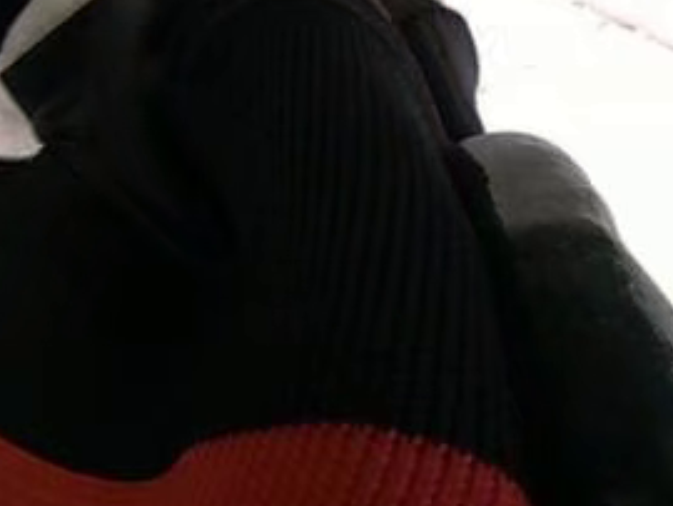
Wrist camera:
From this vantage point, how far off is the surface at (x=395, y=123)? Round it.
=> 3in.
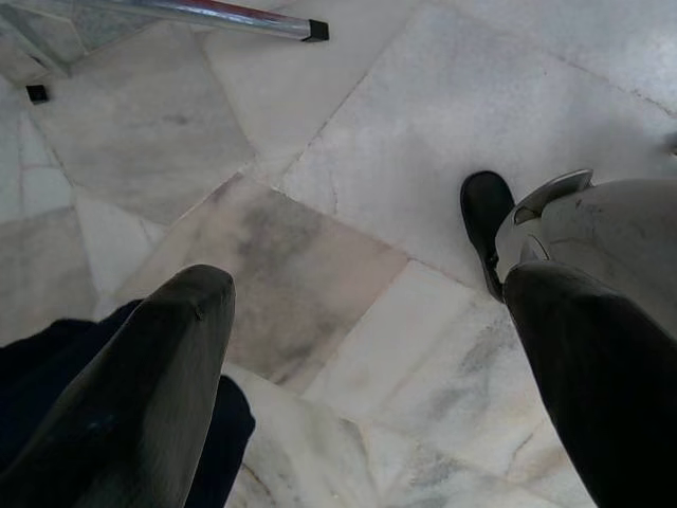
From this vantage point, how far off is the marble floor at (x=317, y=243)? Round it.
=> 26in.
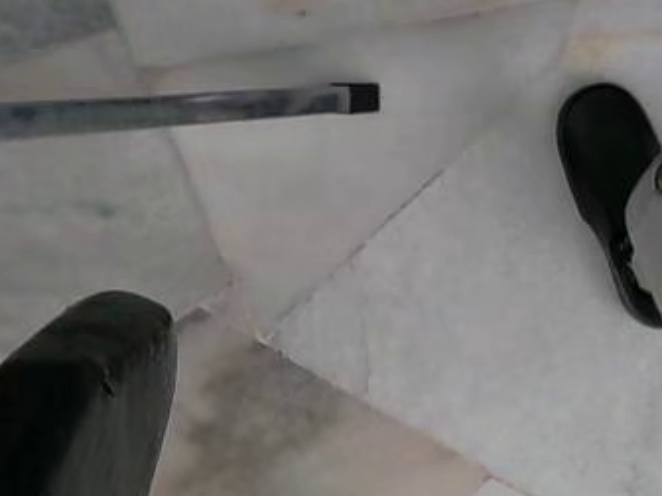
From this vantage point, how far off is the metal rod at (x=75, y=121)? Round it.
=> 18in.
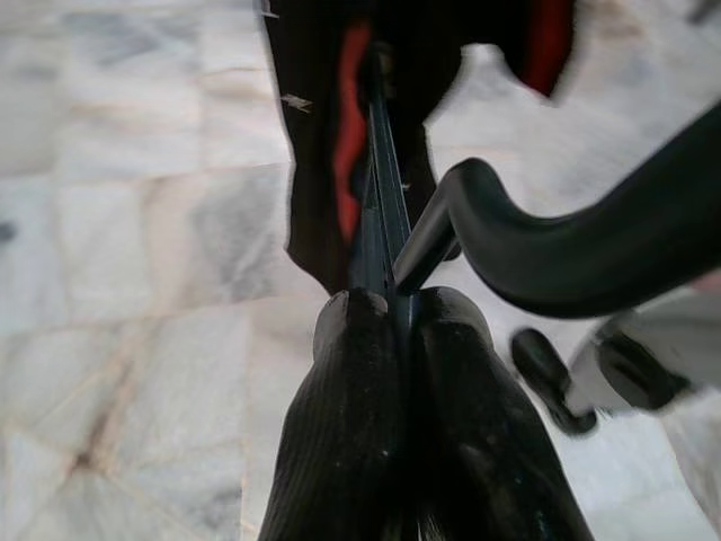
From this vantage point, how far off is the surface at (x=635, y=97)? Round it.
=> 35in.
